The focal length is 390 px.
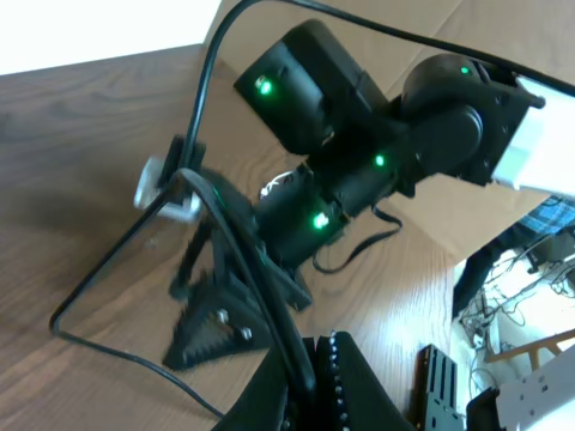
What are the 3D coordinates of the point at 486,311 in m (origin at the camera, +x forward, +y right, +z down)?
(2.663, 1.422, 0.688)

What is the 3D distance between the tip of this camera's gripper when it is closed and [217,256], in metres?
0.154

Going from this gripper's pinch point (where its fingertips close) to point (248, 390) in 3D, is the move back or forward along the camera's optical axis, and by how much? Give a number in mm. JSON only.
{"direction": "back", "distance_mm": 29}

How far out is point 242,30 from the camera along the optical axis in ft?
2.902

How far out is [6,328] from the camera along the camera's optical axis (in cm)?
36.2

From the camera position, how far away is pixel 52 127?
53.7 cm

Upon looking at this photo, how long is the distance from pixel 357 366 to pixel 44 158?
53.7cm

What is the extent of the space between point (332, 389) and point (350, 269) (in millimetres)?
624

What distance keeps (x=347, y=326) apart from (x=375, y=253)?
21.3 centimetres

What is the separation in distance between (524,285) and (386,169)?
11.702 ft

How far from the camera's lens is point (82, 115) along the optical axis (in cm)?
58.1

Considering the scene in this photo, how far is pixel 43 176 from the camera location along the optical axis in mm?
482

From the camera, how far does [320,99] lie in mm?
240

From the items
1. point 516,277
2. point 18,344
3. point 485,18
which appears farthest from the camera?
point 516,277

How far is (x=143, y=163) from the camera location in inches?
23.00

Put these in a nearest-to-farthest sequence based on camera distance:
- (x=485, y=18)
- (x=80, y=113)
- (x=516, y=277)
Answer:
1. (x=80, y=113)
2. (x=485, y=18)
3. (x=516, y=277)

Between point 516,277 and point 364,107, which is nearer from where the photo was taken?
point 364,107

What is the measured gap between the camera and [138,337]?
418mm

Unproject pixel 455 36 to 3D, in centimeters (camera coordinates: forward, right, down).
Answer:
(72.4, 32.5, -34.5)

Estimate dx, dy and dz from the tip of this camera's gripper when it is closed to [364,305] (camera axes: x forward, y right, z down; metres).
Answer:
(0.550, 0.124, 0.118)

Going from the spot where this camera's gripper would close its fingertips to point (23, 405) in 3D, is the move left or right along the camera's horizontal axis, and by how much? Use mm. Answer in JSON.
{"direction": "left", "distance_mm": 223}

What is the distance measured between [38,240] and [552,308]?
3.706 metres

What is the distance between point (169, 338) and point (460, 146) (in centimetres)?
36.0

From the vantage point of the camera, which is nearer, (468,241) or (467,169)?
(467,169)

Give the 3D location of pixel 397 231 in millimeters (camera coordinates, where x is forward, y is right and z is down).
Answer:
(844, 243, 36)

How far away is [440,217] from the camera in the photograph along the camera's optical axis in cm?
91.2

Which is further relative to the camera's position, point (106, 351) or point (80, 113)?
point (80, 113)
